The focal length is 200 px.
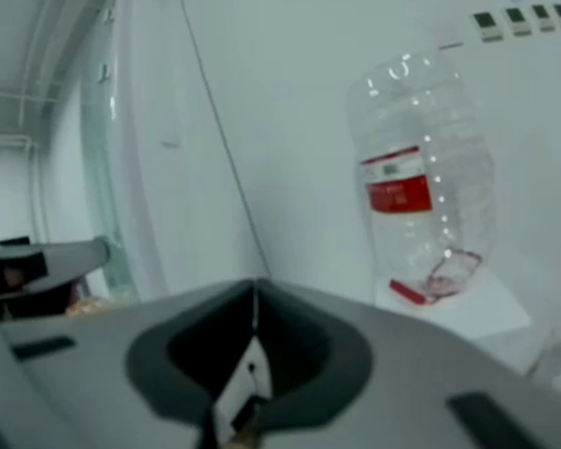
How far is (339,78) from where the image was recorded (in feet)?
1.54

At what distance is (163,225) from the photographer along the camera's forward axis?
622mm

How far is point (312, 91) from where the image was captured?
506 mm

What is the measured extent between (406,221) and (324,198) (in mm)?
278

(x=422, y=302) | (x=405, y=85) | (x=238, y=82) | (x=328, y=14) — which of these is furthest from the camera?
(x=238, y=82)

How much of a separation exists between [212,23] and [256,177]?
69.8 cm

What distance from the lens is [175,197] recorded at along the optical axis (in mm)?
677

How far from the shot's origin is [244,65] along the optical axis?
554mm

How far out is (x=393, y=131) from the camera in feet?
0.93

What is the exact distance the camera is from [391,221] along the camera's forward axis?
1.140ft

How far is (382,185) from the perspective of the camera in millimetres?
328

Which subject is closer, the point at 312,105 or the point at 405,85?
the point at 405,85

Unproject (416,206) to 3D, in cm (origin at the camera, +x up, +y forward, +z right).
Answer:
(1.9, 29.1, 20.9)

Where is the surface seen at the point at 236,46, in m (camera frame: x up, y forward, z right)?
(0.636, 0.543, -0.144)

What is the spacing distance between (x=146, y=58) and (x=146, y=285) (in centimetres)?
86.7

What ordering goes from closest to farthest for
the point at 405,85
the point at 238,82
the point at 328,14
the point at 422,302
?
the point at 405,85
the point at 422,302
the point at 328,14
the point at 238,82

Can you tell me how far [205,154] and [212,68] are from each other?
34.9 cm

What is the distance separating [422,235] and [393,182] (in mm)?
102

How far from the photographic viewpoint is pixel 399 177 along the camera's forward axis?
0.29 metres

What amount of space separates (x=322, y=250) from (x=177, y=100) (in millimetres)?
832

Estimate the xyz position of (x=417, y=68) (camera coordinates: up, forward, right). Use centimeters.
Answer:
(22.8, 23.1, 22.5)

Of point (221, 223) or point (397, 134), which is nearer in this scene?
point (397, 134)

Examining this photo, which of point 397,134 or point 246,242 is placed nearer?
point 397,134
